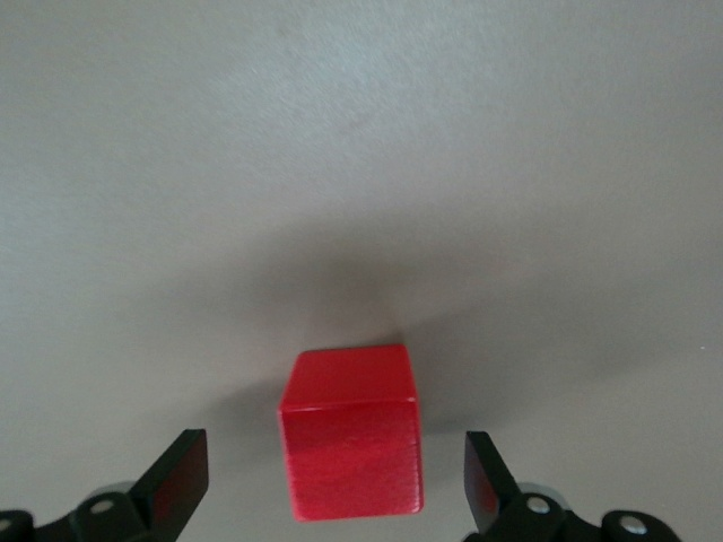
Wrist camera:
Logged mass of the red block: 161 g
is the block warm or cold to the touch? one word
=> Unknown
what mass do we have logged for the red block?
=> The red block's logged mass is 161 g.
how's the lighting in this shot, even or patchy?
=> It's patchy, with a brighter area near the top and soft shadows around the middle.
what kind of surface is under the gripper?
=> It's a plain, light grey surface that looks smooth.
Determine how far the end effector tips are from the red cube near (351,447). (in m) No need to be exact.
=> 0.03 m
